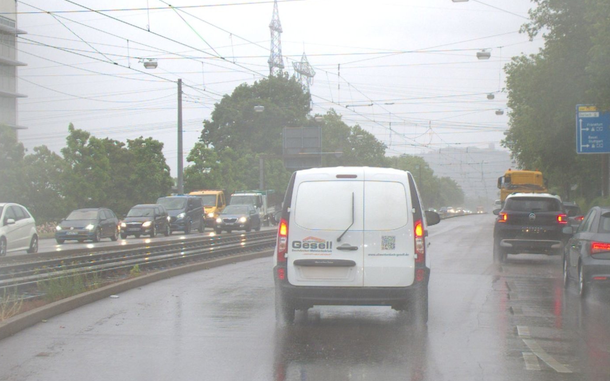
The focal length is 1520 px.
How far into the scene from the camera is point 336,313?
16.5m

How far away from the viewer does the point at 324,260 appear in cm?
1628

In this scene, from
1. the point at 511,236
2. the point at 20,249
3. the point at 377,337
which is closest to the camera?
the point at 377,337

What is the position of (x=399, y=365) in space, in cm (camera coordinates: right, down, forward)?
(101, 186, 1619)

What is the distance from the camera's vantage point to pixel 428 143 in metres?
16.2

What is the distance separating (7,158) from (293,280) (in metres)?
63.9

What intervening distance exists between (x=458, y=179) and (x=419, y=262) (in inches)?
38.1

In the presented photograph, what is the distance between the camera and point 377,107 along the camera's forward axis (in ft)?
53.2

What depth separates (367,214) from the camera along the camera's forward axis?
640 inches

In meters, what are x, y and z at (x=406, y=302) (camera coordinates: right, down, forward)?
(1.08, 1.19, 16.23)

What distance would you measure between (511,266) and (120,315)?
16.3 m

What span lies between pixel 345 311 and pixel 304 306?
45 centimetres

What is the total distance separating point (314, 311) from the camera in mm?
16299

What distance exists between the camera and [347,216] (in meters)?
16.2

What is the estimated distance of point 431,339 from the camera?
15796 mm

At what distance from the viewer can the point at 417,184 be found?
1637 centimetres

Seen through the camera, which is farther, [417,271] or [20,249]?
[20,249]

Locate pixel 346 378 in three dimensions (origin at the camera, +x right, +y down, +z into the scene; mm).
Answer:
(441, 1999, 16232)

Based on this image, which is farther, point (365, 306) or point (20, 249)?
point (20, 249)

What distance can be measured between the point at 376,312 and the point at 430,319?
610 mm

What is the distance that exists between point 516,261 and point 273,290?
1846 cm

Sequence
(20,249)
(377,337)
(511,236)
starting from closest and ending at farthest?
1. (377,337)
2. (511,236)
3. (20,249)
